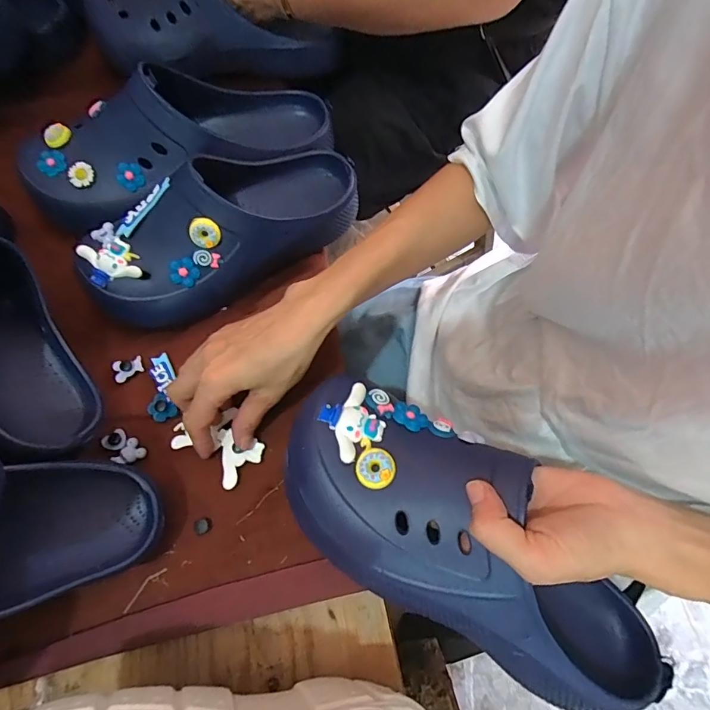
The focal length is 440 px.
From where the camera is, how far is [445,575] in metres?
0.255

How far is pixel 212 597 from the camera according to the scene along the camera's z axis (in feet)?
1.074

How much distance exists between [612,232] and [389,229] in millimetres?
160

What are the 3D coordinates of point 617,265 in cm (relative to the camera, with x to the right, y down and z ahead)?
(14.7, -5.0, 24.4)

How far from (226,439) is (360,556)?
15.6 cm

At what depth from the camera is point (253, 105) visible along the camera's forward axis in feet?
1.527

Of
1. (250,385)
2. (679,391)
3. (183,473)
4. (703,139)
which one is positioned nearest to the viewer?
(703,139)

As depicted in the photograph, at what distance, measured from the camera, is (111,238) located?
38.0cm

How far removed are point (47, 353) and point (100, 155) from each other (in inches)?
7.59

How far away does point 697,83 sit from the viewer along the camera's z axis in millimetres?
199

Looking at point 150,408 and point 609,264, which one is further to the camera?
point 150,408

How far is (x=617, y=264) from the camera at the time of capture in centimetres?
24.4

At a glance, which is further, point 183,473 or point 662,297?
point 183,473

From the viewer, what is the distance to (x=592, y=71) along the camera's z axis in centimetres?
25.2

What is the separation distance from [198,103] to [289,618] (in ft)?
1.569

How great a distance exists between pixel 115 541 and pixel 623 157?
42.0 centimetres

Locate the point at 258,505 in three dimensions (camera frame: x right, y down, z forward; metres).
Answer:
(-0.078, 0.121, 0.352)

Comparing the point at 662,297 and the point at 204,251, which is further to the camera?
the point at 204,251

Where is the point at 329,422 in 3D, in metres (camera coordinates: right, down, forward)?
(-0.017, 0.044, 0.285)

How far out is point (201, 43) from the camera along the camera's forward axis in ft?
1.654

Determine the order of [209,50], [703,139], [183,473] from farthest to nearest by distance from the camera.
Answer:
1. [209,50]
2. [183,473]
3. [703,139]

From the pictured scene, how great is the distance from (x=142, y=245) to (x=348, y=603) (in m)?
0.337

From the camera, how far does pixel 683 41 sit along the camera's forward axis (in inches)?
8.04
